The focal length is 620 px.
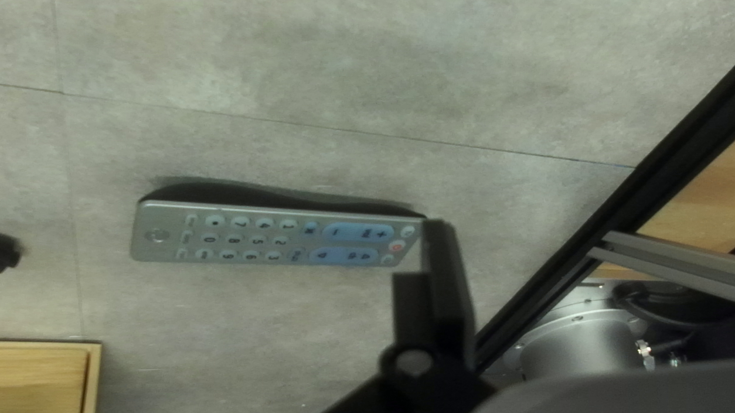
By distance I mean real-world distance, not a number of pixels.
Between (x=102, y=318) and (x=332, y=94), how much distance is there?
0.792ft

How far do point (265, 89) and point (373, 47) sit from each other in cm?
5.1

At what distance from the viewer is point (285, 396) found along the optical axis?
1.885ft

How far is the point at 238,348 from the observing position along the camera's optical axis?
483mm

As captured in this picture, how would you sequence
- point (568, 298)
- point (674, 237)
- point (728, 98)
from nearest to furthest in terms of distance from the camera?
point (728, 98), point (674, 237), point (568, 298)

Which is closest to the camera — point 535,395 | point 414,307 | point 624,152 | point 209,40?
point 535,395

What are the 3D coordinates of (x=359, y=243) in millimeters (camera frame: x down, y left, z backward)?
(21, 4, -350)

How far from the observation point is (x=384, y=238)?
0.353 m

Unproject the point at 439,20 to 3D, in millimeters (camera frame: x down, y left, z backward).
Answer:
(-77, -30, -263)

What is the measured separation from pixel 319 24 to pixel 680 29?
16.3 centimetres

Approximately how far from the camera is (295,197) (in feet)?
1.122

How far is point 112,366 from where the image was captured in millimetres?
479

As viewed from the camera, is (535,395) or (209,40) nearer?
(535,395)

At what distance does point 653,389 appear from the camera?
8.0 cm

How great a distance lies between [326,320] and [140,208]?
20.5 cm

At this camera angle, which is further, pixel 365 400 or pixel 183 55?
pixel 183 55

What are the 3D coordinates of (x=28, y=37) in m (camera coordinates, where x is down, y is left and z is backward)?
(-0.063, 0.127, -0.247)

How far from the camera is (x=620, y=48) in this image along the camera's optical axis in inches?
11.32

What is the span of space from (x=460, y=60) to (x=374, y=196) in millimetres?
99

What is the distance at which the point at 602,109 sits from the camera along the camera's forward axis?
1.048 ft

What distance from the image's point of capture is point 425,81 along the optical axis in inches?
11.37

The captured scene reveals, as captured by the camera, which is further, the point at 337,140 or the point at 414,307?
the point at 337,140

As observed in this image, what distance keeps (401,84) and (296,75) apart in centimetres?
4.7
